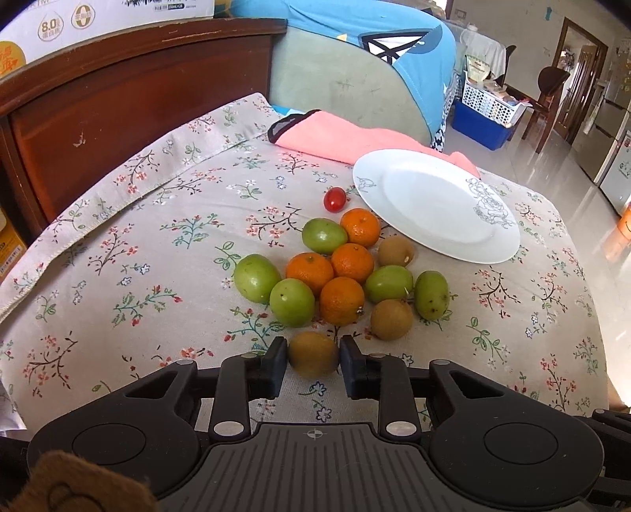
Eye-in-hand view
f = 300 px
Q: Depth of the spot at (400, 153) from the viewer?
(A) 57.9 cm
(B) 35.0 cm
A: (B) 35.0 cm
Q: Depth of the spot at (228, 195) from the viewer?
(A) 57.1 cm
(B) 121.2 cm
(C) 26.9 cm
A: (C) 26.9 cm
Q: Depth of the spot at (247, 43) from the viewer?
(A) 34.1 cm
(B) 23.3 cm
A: (A) 34.1 cm
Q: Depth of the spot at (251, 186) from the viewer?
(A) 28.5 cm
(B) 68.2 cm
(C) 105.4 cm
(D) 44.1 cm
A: (A) 28.5 cm
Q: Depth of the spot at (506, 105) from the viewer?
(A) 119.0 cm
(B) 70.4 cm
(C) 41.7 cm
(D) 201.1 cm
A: (A) 119.0 cm
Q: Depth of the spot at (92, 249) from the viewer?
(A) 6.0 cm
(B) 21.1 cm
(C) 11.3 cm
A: (B) 21.1 cm
